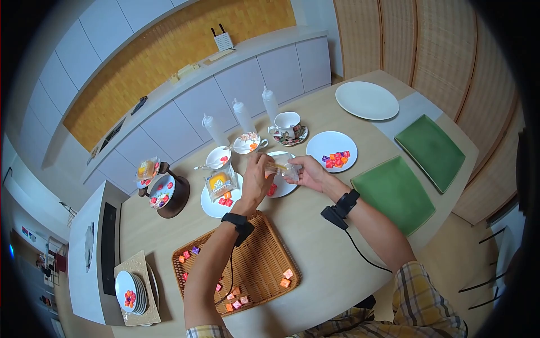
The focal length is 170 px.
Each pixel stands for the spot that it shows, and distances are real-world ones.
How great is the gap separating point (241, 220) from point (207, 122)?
0.416 metres

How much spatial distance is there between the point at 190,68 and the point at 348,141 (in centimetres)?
172.0

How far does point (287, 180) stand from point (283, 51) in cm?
162.5

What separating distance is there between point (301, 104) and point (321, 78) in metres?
1.409

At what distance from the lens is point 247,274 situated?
418 millimetres

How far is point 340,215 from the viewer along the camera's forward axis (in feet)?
1.162

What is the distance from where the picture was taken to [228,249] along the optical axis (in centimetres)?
33.0

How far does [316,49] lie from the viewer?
59.88 inches

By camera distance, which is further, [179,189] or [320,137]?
[179,189]

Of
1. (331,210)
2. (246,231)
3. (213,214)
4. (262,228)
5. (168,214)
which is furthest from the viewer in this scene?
(168,214)

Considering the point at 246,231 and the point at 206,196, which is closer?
the point at 246,231

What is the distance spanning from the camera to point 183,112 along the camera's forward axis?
1533 millimetres

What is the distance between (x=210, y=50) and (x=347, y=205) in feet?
7.433

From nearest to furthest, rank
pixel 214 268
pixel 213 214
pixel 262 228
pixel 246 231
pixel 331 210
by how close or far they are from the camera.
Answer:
pixel 214 268, pixel 331 210, pixel 246 231, pixel 262 228, pixel 213 214

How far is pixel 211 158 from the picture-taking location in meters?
0.638

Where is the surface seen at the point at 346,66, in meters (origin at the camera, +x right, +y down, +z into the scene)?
(0.939, -1.230, 1.579)

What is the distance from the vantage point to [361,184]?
0.433 m

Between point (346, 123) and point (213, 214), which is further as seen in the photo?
point (346, 123)

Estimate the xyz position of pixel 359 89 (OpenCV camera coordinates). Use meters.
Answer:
(0.446, -0.396, 0.669)

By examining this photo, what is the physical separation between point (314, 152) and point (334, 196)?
0.230 m

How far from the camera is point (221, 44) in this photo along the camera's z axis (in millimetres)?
1542

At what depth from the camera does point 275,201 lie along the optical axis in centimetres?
52.5

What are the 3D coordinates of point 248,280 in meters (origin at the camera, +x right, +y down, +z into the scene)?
(-0.049, 0.296, 0.406)
